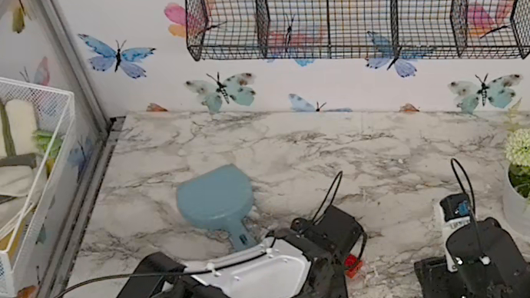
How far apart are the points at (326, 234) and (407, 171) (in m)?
0.41
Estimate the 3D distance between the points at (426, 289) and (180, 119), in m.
0.74
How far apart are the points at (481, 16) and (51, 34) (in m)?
0.78
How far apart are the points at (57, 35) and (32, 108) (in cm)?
33.8
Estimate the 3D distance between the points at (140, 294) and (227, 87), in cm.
75.9
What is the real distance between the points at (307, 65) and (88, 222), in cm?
51.8
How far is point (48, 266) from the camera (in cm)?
107.6
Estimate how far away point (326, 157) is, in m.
1.18
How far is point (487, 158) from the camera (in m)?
1.18
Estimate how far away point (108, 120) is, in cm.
125.2
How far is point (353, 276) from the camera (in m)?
1.00
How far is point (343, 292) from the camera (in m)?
0.88
